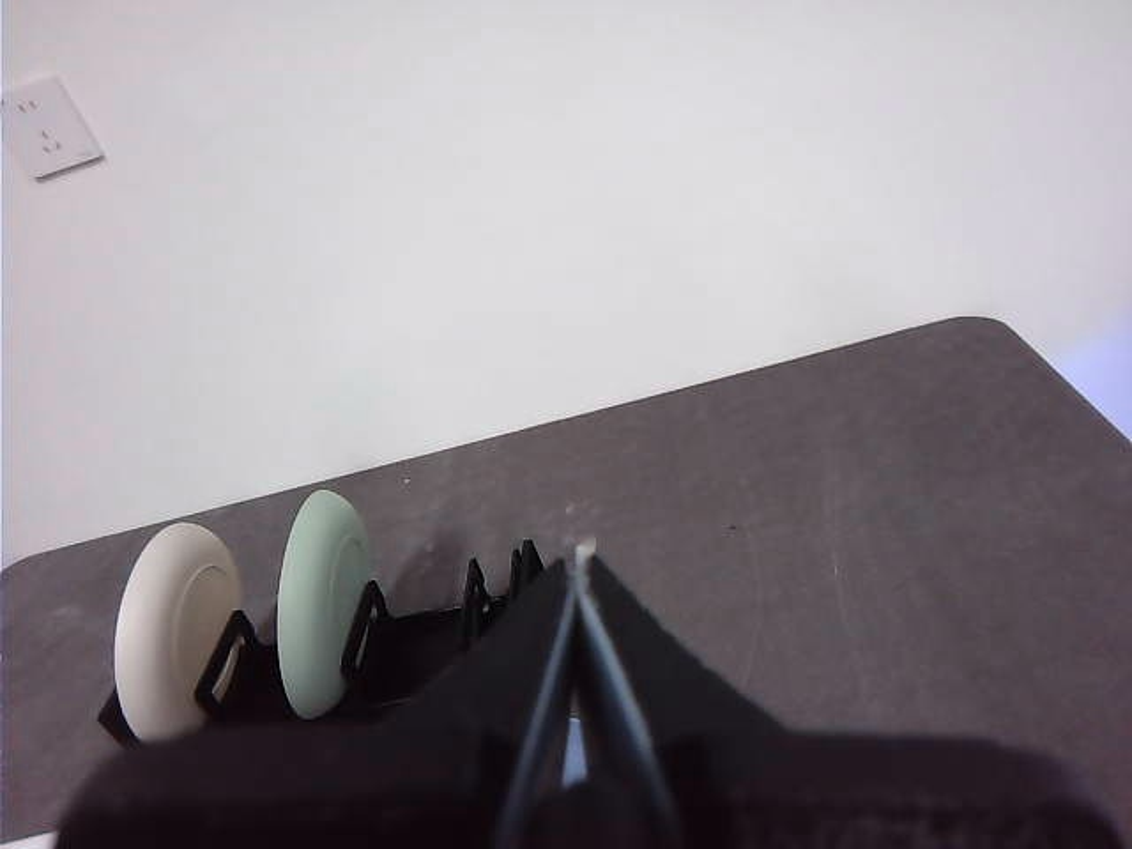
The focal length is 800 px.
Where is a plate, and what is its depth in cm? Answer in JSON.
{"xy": [324, 575], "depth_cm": 64.7}
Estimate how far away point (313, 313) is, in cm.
94.2
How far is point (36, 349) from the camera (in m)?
0.958
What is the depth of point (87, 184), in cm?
85.1
